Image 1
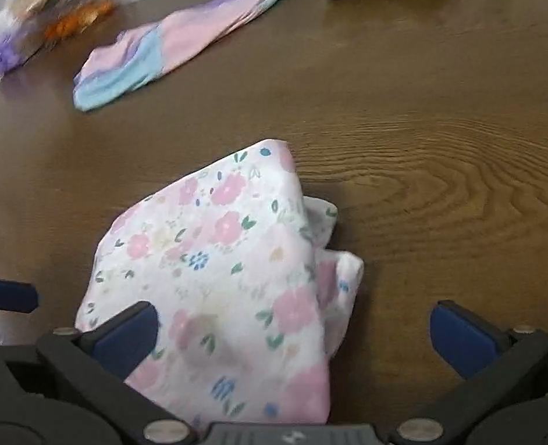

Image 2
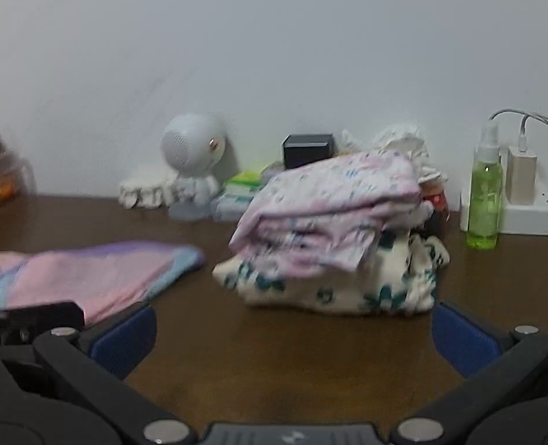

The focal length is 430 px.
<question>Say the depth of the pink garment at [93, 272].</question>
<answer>roughly 397 mm</answer>
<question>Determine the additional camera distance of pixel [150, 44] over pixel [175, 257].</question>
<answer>roughly 147 mm</answer>
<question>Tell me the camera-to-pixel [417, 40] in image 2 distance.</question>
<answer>roughly 442 mm</answer>
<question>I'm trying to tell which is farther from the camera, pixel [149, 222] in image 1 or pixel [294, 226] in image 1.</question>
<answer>pixel [149, 222] in image 1</answer>
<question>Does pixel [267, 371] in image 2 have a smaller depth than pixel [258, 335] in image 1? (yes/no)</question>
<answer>no</answer>
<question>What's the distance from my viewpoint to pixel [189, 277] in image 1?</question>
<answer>roughly 185 mm</answer>
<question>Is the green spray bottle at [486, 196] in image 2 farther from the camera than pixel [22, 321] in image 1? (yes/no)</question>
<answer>yes</answer>
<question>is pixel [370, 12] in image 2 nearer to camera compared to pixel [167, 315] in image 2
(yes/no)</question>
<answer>no</answer>
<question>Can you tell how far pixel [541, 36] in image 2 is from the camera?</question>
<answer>roughly 382 mm</answer>
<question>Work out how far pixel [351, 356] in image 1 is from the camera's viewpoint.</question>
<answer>roughly 186 mm</answer>
